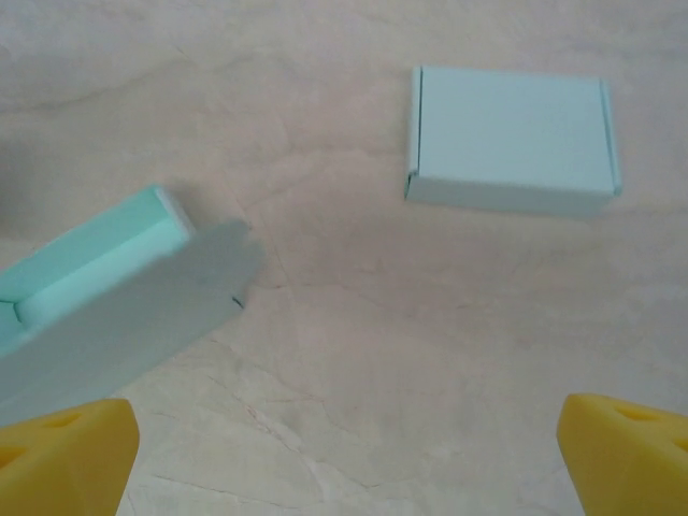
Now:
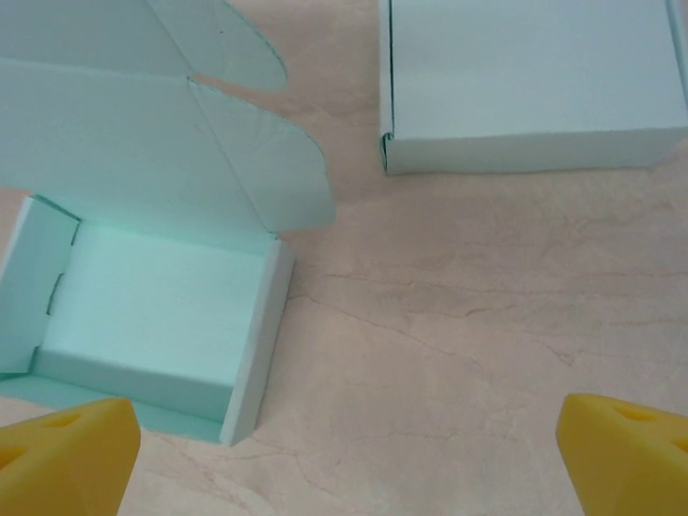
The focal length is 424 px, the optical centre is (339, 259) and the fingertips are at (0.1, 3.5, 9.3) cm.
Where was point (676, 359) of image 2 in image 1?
[601, 350]
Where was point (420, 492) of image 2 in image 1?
[416, 434]
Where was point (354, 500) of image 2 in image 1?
[366, 437]
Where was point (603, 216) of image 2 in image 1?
[556, 249]
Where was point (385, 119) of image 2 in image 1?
[412, 161]
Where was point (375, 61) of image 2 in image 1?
[405, 119]
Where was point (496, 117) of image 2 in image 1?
[490, 169]
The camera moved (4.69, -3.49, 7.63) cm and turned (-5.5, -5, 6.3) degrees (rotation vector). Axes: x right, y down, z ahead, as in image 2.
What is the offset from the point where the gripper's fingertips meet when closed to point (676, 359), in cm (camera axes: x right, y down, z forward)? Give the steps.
In image 1: (601, 350)
Lens distortion: small
With the camera's turn undone = (601, 350) rotated by (5.5, 5, -6.3) degrees = (658, 280)
Disparity in y = 280 - 359 = -79 px
Pixels from centre = 280 - 259 = 21 px
Depth = (focal length * move down - pixels from centre * move ahead) / disparity = (424 * (-3.49) - 21 * 7.63) / (-79) = (-1479.76 - 160.23) / (-79) = -1639.99 / (-79) = 20.8 cm
Right of the camera ≈ 16.8 cm
Down from the camera ≈ 5.0 cm
Offset = (right, down, depth) - fingertips = (16.8, 5.0, 20.8) - (0.1, 3.5, 9.3) = (16.7, 1.5, 11.5) cm
Between the fingers? no
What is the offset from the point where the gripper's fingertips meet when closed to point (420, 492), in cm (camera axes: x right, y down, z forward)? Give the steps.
In image 1: (416, 434)
Lens distortion: small
With the camera's turn undone = (416, 434) rotated by (5.5, 5, -6.3) degrees = (468, 380)
Disparity in y = 380 - 492 = -112 px
Pixels from centre = 380 - 259 = 121 px
Depth = (focal length * move down - pixels from centre * move ahead) / disparity = (424 * (-3.49) - 121 * 7.63) / (-112) = (-1479.76 - 923.23) / (-112) = -2402.99 / (-112) = 21.5 cm
Right of the camera ≈ 4.2 cm
Down from the camera ≈ 12.0 cm
Offset = (right, down, depth) - fingertips = (4.2, 12.0, 21.5) - (0.1, 3.5, 9.3) = (4.1, 8.5, 12.2) cm
Between the fingers? no
